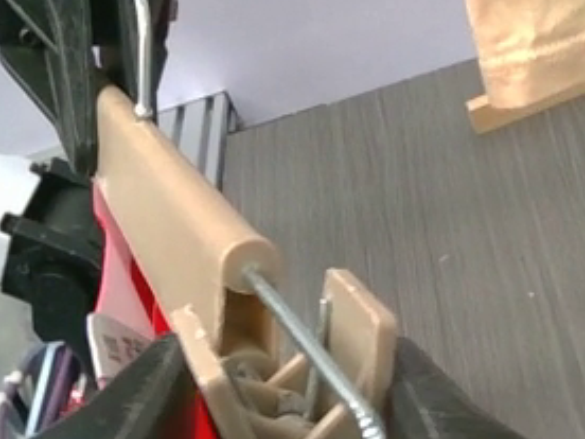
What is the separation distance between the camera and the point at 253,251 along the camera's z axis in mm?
147

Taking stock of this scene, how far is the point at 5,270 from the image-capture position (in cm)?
52.9

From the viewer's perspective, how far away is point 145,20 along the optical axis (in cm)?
27.6

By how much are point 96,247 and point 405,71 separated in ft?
1.344

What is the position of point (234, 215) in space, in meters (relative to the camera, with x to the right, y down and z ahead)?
(-0.010, -0.001, 0.160)

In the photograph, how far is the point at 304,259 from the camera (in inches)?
25.76

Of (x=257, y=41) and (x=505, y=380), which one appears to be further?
(x=257, y=41)

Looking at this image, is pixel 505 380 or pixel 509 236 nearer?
pixel 505 380

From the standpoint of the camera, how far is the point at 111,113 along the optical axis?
0.823 ft

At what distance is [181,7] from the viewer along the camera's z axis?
2.627 feet

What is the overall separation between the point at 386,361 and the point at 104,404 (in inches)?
1.51

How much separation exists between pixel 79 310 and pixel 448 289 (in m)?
0.228

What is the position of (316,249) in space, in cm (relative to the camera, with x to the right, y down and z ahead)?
(1.7, 2.2, 65.7)

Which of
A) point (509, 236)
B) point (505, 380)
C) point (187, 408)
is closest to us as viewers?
point (187, 408)

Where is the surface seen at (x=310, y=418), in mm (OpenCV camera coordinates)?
(3, 29, 132)

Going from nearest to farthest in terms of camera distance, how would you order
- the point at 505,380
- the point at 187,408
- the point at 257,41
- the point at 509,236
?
the point at 187,408 → the point at 505,380 → the point at 509,236 → the point at 257,41

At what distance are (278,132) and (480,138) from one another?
18.3 centimetres

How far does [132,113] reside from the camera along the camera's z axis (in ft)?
0.784

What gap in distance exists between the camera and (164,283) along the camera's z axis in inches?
7.25

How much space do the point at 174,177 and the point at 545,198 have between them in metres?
0.465

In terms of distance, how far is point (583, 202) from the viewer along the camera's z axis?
0.590 m

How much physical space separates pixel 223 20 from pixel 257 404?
70.6 cm
